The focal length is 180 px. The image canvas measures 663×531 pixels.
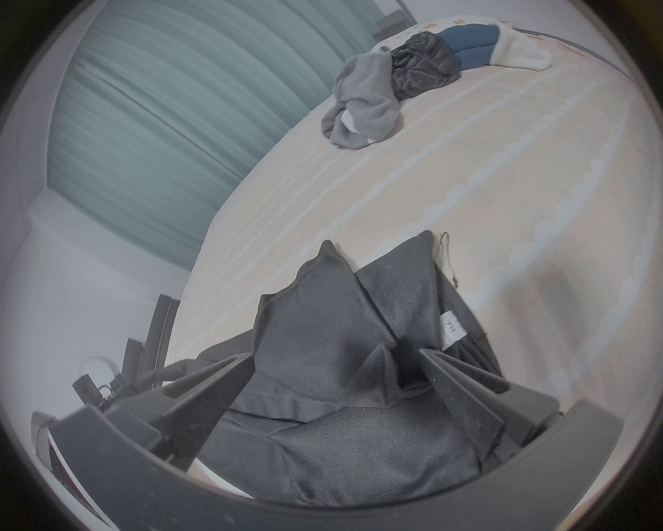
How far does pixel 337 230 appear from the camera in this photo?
0.21 m

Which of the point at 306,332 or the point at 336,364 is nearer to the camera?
the point at 336,364

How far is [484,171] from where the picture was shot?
0.398 feet

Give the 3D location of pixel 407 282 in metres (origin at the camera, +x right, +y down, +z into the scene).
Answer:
(0.056, 0.013, 0.126)

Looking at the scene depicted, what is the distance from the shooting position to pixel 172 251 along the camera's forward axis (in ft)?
5.98

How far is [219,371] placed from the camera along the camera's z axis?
0.06 m

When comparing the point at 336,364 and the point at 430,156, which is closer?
the point at 336,364

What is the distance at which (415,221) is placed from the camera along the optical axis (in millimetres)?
150

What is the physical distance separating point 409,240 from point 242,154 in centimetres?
160.4

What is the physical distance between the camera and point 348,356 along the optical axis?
0.416 feet

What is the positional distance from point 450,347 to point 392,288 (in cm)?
5.9

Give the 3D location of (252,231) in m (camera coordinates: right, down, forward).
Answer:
(-0.202, -0.087, 0.431)

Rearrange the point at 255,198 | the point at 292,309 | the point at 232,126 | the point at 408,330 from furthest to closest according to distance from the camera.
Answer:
the point at 232,126
the point at 255,198
the point at 292,309
the point at 408,330

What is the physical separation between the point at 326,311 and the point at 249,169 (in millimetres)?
1607

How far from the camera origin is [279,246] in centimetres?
28.8

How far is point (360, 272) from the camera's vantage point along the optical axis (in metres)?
0.16

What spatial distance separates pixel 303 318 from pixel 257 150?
1.54 metres

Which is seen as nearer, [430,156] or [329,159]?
[430,156]

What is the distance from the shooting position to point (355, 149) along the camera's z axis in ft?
0.90

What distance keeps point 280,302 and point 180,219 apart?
212.5cm

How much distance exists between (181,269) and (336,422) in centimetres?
294.9

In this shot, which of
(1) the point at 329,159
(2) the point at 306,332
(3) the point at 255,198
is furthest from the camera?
(3) the point at 255,198

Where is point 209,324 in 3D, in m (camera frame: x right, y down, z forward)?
(-0.310, 0.148, 0.386)
